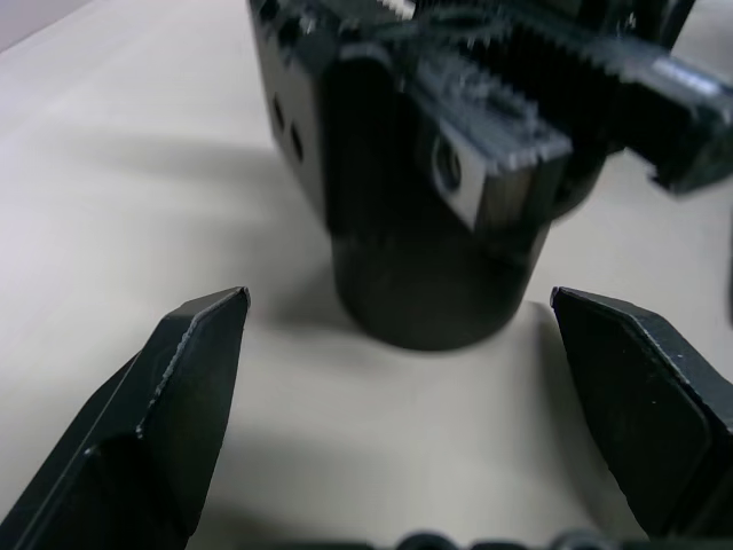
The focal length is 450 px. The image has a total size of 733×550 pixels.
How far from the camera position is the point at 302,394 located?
0.319 ft

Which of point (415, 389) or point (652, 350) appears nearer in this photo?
point (652, 350)

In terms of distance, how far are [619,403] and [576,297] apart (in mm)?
22

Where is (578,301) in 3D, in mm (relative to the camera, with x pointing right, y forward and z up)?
(42, 88, -7)

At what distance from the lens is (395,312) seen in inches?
3.77

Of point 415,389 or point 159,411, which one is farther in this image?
point 415,389

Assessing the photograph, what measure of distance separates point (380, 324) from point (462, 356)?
0.066ft

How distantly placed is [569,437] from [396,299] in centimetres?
4.4

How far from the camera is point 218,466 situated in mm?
86

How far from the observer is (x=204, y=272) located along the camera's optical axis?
0.396ft

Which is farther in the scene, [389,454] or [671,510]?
[389,454]

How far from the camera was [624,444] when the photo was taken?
2.85 inches

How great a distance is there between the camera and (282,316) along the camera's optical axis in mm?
111

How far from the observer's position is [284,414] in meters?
0.09

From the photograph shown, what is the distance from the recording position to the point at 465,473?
0.09 m

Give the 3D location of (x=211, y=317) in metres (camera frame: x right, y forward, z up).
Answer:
(-0.026, 0.077, -0.008)

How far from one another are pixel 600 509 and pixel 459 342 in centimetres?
4.1

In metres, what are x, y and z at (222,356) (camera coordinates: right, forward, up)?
(-0.027, 0.084, -0.016)

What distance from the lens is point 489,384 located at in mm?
98

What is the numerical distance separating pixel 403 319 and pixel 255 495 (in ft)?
0.15

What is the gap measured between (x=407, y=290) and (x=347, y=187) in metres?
0.03
